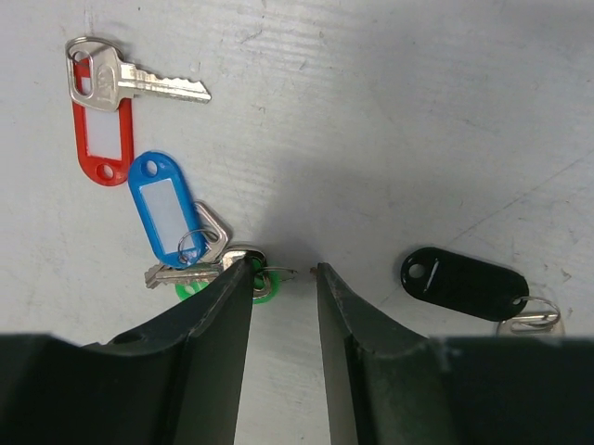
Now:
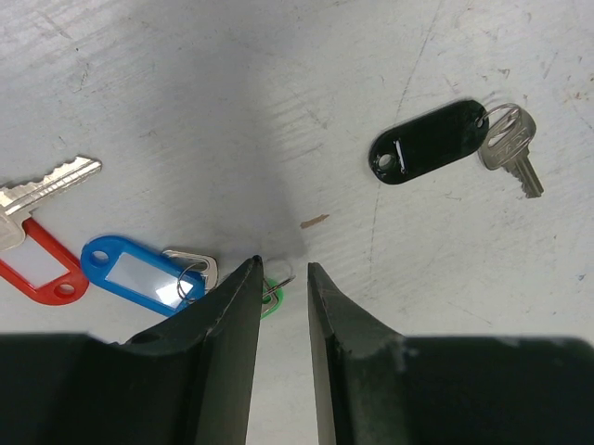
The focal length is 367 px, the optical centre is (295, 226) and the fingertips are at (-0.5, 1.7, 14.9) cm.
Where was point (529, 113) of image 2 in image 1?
[565, 327]
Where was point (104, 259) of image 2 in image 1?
[152, 172]
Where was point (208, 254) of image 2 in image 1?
[225, 230]
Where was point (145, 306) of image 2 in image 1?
[147, 233]
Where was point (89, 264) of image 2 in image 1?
[138, 167]
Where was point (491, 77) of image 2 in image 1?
[551, 271]
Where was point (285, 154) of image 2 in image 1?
[343, 201]
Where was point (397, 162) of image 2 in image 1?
[426, 279]
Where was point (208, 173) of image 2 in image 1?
[276, 170]
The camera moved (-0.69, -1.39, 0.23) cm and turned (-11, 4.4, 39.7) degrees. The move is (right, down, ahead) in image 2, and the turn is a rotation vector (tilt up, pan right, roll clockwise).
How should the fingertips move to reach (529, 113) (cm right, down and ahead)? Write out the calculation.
In image 1: (565, 327)
Lens distortion: small
Corrected for the turn = (565, 327) rotated by (11, -4.4, -39.7) degrees = (508, 80)
Shift in y = 80 − 113 = -33 px
Pixels from centre = 80 − 226 = -146 px
Depth = (focal length × move down − pixels from centre × move ahead) / shift = (367 × (-1.39) − (-146) × 0.23) / (-33) = (-510.13 − (-33.58)) / (-33) = -476.55 / (-33) = 14.4 cm
Right of the camera ≈ 9.4 cm
Down from the camera ≈ -4.5 cm
From the fingertips = (right, down, depth) − fingertips = (9.4, -4.5, 14.4) − (-0.5, 1.7, 14.9) = (9.9, -6.2, -0.5) cm
Between the fingers? no
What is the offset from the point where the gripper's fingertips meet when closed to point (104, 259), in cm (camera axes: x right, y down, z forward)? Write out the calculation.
In image 1: (152, 172)
Lens distortion: small
Corrected for the turn = (152, 172) rotated by (11, -4.4, -39.7) degrees = (92, 222)
Shift in y = 222 − 259 = -37 px
Pixels from centre = 222 − 226 = -4 px
Depth = (focal length × move down − pixels from centre × move ahead) / shift = (367 × (-1.39) − (-4) × 0.23) / (-37) = (-510.13 − (-0.92)) / (-37) = -509.21 / (-37) = 13.8 cm
Right of the camera = (x − centre x) × depth / focal length = (104 − 295) × 13.8 / 367 = -7.2 cm
Down from the camera = (y − centre y) × depth / focal length = (259 − 226) × 13.8 / 367 = 1.2 cm
From the fingertips = (right, down, depth) − fingertips = (-7.2, 1.2, 13.8) − (-0.5, 1.7, 14.9) = (-6.7, -0.5, -1.1) cm
Between the fingers? no
